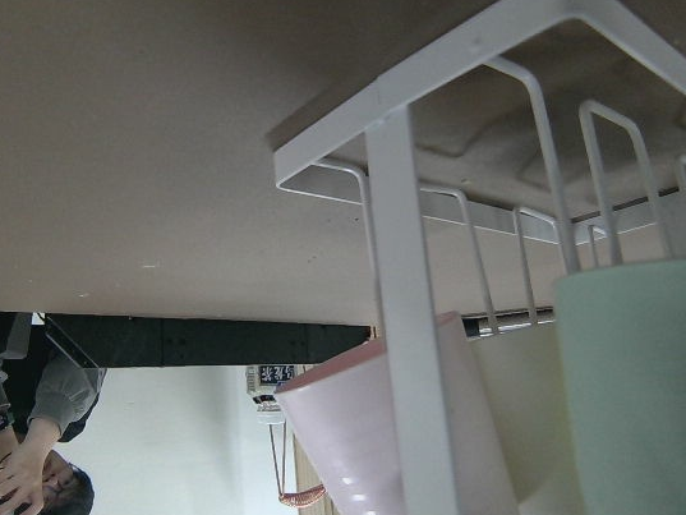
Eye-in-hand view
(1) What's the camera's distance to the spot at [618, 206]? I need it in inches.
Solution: ~13.6 in.
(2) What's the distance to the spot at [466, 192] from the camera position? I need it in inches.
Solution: ~11.9 in.
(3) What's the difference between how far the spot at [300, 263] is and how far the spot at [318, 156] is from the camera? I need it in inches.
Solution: ~8.3 in.
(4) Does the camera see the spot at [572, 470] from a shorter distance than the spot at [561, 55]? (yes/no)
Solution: No.
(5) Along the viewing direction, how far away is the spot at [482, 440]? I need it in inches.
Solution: ~8.1 in.
